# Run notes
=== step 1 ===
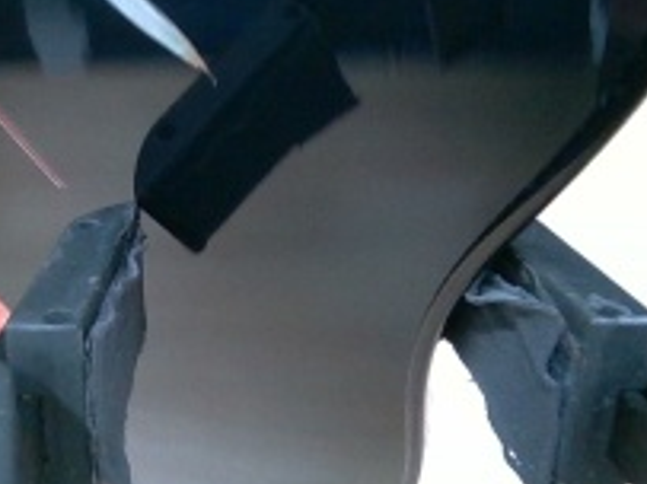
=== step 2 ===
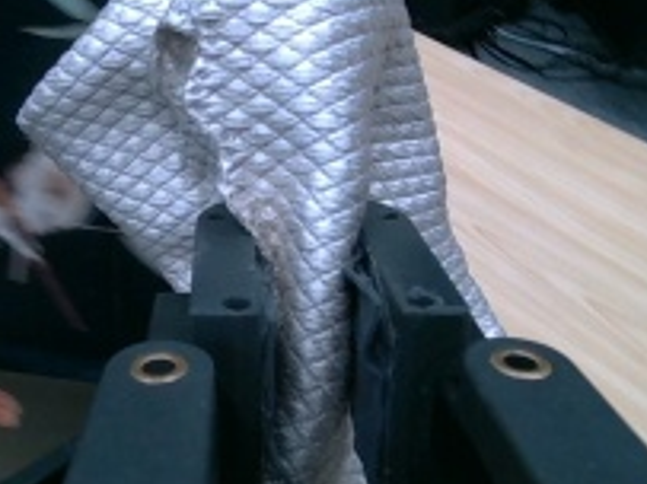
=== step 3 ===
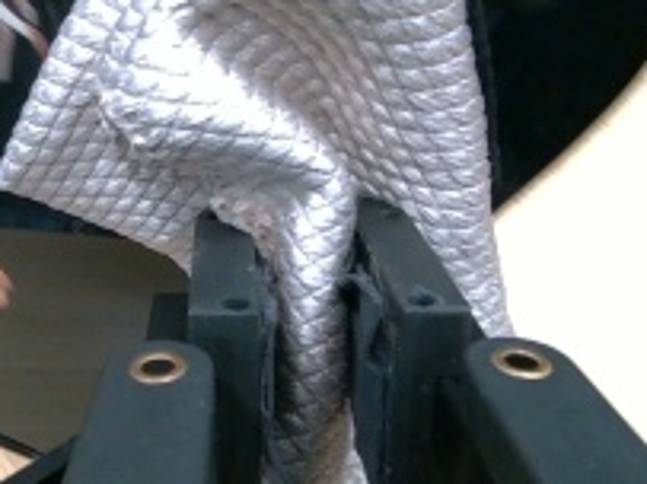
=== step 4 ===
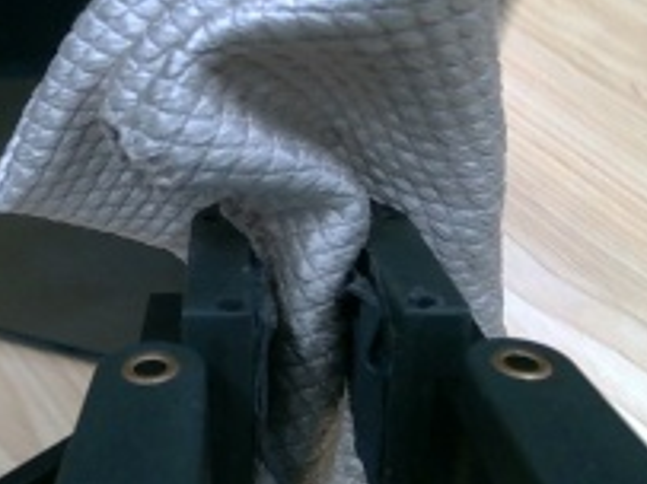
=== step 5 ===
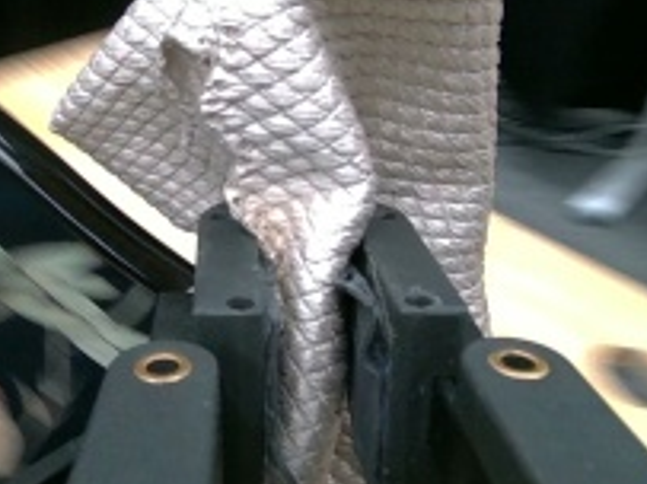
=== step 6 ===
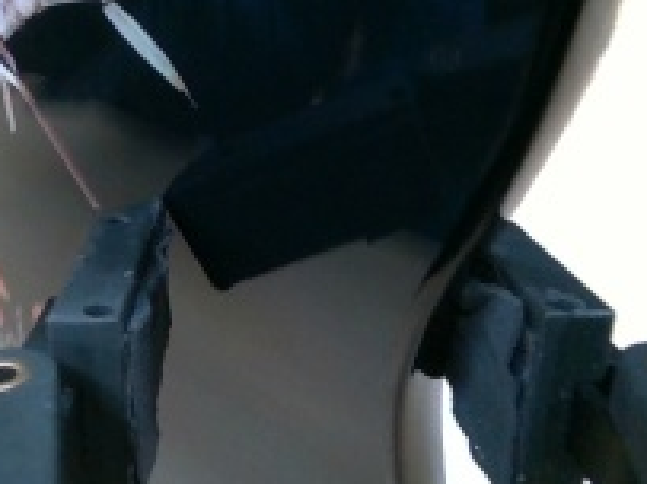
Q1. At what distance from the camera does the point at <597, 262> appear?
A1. 25.4 cm

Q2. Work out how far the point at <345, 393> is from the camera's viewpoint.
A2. 9.2 cm

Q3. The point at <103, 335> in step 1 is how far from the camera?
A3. 7.3 cm

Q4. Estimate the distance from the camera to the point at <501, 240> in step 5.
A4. 52.2 cm

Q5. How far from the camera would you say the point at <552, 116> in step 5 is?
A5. 176.6 cm

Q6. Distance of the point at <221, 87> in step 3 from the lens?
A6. 8.2 cm

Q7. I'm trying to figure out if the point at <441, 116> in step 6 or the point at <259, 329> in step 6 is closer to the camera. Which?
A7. The point at <441, 116> in step 6

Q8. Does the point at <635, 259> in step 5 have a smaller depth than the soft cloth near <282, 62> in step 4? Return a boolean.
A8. False

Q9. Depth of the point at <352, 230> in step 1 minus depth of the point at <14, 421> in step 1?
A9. 3.0 cm

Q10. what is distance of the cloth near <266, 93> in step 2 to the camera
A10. 9.1 cm

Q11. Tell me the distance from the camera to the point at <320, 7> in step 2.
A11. 9.0 cm

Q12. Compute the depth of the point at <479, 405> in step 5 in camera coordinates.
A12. 6.8 cm

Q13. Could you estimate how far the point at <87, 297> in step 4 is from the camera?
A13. 14.4 cm

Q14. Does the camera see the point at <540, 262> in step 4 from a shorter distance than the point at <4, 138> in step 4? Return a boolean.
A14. False

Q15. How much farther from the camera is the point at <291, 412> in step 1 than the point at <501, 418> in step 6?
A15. 4.7 cm

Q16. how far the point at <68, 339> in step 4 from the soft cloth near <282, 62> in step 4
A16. 11.3 cm

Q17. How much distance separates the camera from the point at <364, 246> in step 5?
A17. 9.0 cm

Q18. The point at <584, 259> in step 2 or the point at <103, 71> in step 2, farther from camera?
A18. The point at <584, 259> in step 2

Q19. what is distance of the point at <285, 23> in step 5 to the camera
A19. 8.5 cm

